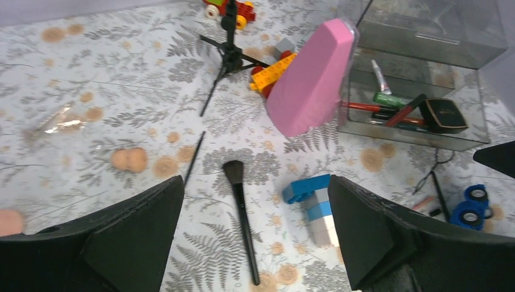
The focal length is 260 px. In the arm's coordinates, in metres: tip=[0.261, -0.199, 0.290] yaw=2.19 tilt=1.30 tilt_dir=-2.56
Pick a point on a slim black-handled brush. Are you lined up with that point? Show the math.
Slim black-handled brush: at (242, 213)
Where the gripper would land, going straight down: (232, 234)
Offset right in the picture ≈ 0.012 m
Offset up in the picture ≈ 0.031 m
Picture right, in the arm's axes = (cos(yaw), sin(yaw)) = (cos(2.19), sin(2.19)) = (-0.580, 0.814)
Picture up, in the arm's axes = (-sin(yaw), cos(yaw)) = (-0.814, -0.580)
Move = offset right * picture right + offset up * picture up = 0.012 * (-0.580, 0.814) + 0.031 * (-0.814, -0.580) = (-0.032, -0.008) m
Target = tip + move = (0.261, -0.199) + (-0.032, -0.008) = (0.229, -0.207) m
Length of the move = sqrt((-0.032)^2 + (-0.008)^2) = 0.033 m
Lined up (within 0.02 m)? 0.033 >= 0.02, so no
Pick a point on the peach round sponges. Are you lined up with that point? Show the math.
Peach round sponges: at (129, 159)
Where the gripper would land, going straight down: (232, 234)
Offset right in the picture ≈ -0.162 m
Offset up in the picture ≈ 0.101 m
Picture right, in the arm's axes = (cos(yaw), sin(yaw)) = (cos(2.19), sin(2.19)) = (-0.580, 0.814)
Picture up, in the arm's axes = (-sin(yaw), cos(yaw)) = (-0.814, -0.580)
Move = offset right * picture right + offset up * picture up = -0.162 * (-0.580, 0.814) + 0.101 * (-0.814, -0.580) = (0.012, -0.190) m
Target = tip + move = (0.261, -0.199) + (0.012, -0.190) = (0.273, -0.389) m
Length of the move = sqrt(0.012^2 + (-0.190)^2) = 0.190 m
Lined up (within 0.02 m)? 0.190 >= 0.02, so no
